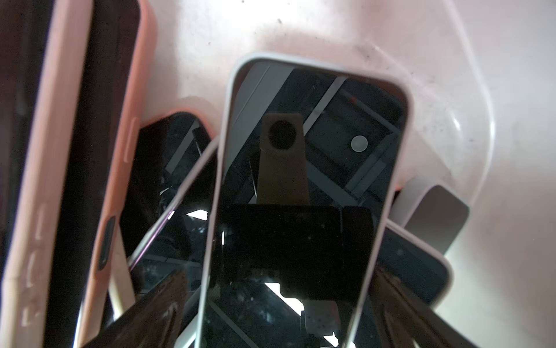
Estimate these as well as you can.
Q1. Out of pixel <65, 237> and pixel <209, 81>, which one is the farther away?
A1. pixel <209, 81>

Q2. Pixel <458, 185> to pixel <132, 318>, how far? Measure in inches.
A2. around 7.5 inches

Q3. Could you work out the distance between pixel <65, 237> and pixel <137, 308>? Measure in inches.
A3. around 1.6 inches

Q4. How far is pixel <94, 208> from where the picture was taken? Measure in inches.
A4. around 3.1 inches

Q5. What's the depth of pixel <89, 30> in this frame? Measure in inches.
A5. around 2.9 inches

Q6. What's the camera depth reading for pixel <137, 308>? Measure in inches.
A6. around 2.7 inches

